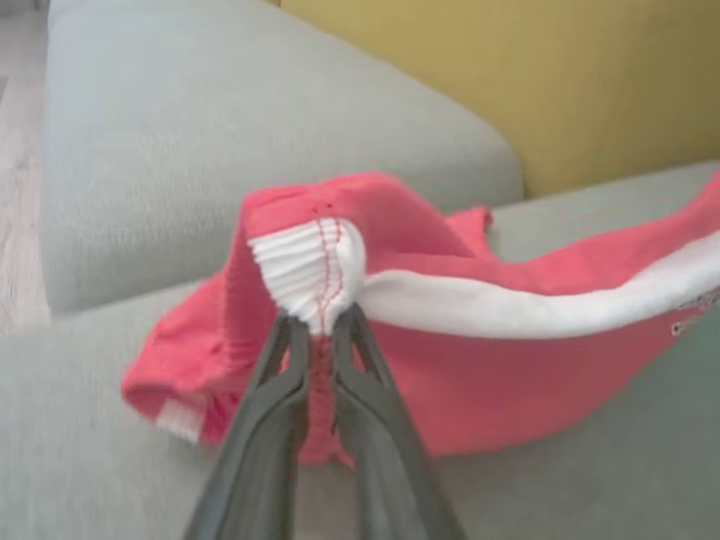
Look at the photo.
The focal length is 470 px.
**depth from camera for the point at (24, 232)**
The camera is 91.7 cm from the point at (24, 232).

**Check whether the distance from the camera to the point at (35, 113) exceeds 83 cm. (yes/no)**
Yes

**Is the point at (90, 413) more in the foreground than the point at (698, 373)? (yes/no)**
Yes

